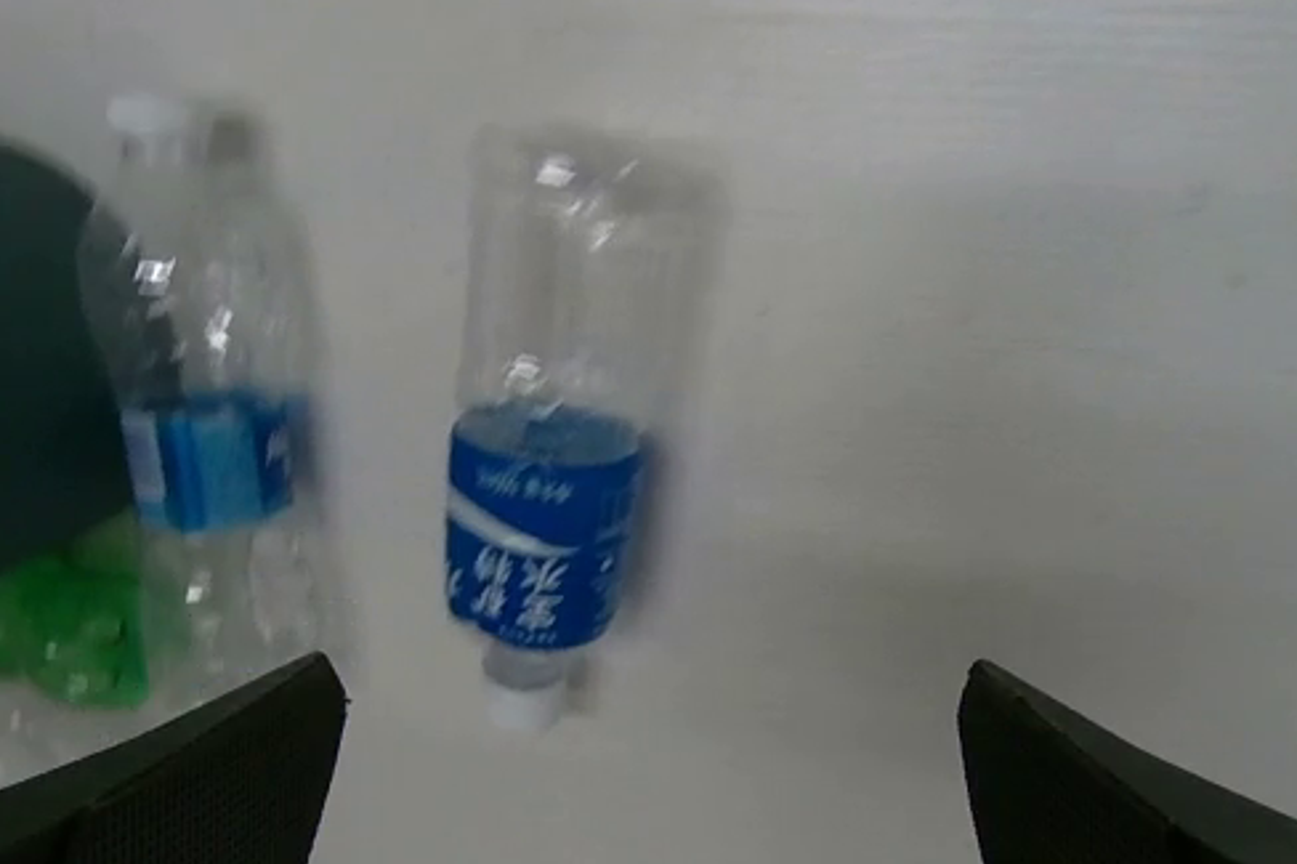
> Report the longest visible dimension of the blue-labelled bottle at [575, 240].
[A] 398 millimetres [B] 223 millimetres
B
> Set the gripper width for the blue-labelled bottle at [575, 240]: how wide is it?
[A] 15 millimetres [B] 31 millimetres [C] 66 millimetres [D] 7 millimetres
C
